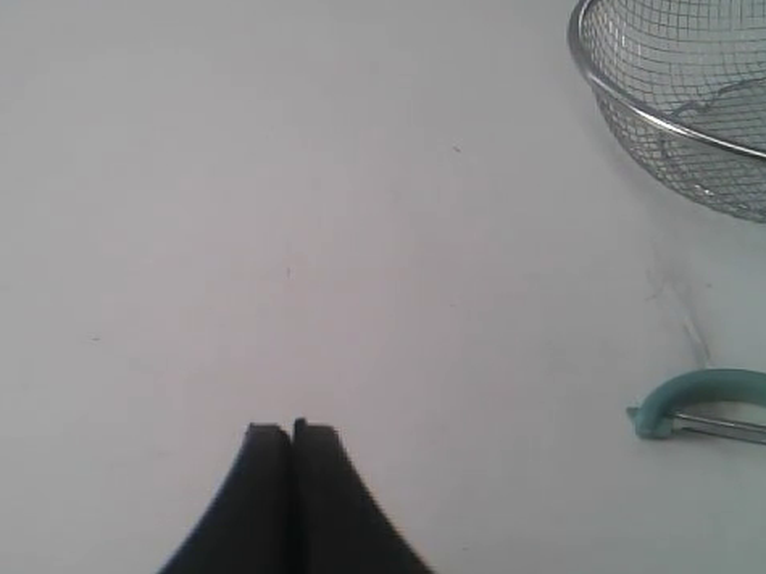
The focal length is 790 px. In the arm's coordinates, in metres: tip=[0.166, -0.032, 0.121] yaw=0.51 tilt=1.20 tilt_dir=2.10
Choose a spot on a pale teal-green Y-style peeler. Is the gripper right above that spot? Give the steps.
Pale teal-green Y-style peeler: at (660, 418)
Spot straight below the gripper: below the image
Offset right in the image ≈ 0.118 m
Offset up in the image ≈ 0.099 m
Image right, in the arm's axes = (cos(yaw), sin(yaw)) = (cos(0.51), sin(0.51)) = (0.873, 0.488)
Image up, in the arm's axes = (-sin(yaw), cos(yaw)) = (-0.488, 0.873)
Move = offset right · image right + offset up · image up = 0.118 · (0.873, 0.488) + 0.099 · (-0.488, 0.873) = (0.055, 0.144) m
New position = tip + move = (0.166, -0.032) + (0.055, 0.144) = (0.221, 0.112) m
Length of the move = √(0.055² + 0.144²) = 0.154 m
Lined up (within 0.02 m)? 0.154 ≥ 0.02, so no
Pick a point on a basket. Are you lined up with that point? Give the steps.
Basket: at (686, 39)
Spot straight below the gripper: below the image
Offset right in the image ≈ 0.206 m
Offset up in the image ≈ 0.328 m
Image right, in the arm's axes = (cos(yaw), sin(yaw)) = (cos(0.51), sin(0.51)) = (0.873, 0.488)
Image up, in the arm's axes = (-sin(yaw), cos(yaw)) = (-0.488, 0.873)
Move = offset right · image right + offset up · image up = 0.206 · (0.873, 0.488) + 0.328 · (-0.488, 0.873) = (0.020, 0.387) m
New position = tip + move = (0.166, -0.032) + (0.020, 0.387) = (0.186, 0.355) m
Length of the move = √(0.020² + 0.387²) = 0.388 m
Lined up (within 0.02 m)? 0.388 ≥ 0.02, so no
